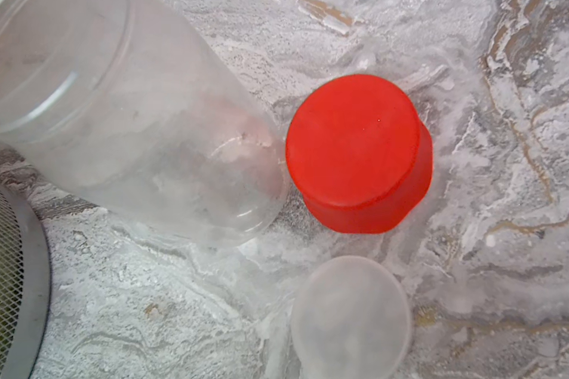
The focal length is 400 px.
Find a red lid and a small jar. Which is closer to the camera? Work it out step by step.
Red lid: pixel (359, 143), depth ≈ 18.4 cm
Small jar: pixel (64, 64), depth ≈ 10.7 cm
Comparison: 10.7 < 18.4
Closer to the camera: small jar
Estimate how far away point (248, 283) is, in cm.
21.4
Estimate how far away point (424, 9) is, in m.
0.229
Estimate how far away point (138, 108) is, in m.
0.123
